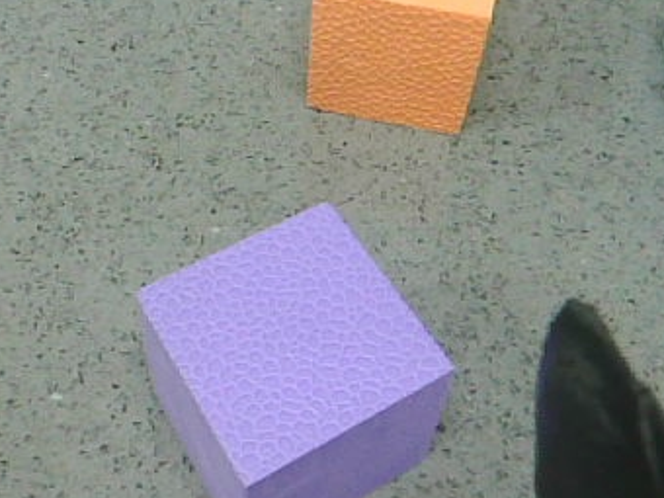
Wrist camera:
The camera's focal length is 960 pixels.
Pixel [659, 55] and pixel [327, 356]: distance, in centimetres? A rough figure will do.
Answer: 23 centimeters
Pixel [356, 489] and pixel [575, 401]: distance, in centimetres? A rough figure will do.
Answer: 17 centimeters
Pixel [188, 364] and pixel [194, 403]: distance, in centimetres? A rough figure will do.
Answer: 1 centimeter
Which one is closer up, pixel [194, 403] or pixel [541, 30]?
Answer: Pixel [194, 403]
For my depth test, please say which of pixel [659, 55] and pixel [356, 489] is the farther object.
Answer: Pixel [659, 55]
